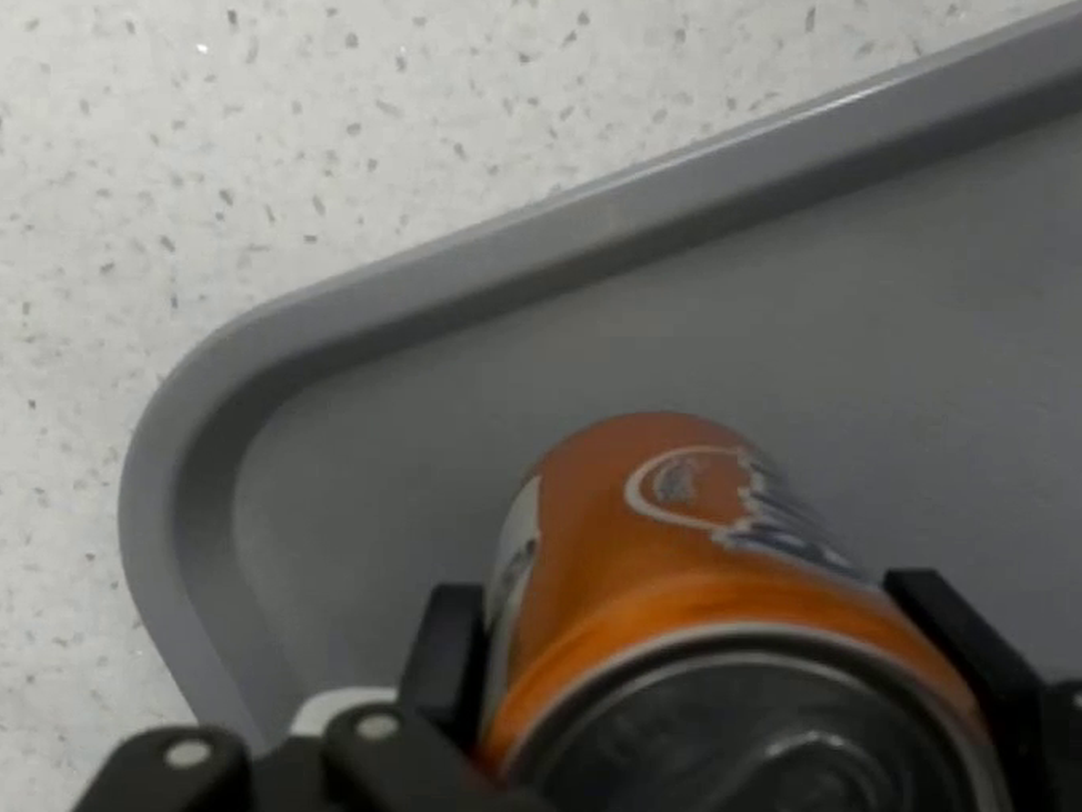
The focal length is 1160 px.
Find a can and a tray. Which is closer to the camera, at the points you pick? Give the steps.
Can: pixel (730, 709), depth ≈ 12.8 cm
Tray: pixel (1063, 286), depth ≈ 21.6 cm
Depths: 12.8 < 21.6
Closer: can
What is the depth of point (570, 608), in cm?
13.8
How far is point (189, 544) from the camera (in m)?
0.244
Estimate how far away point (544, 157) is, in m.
0.218
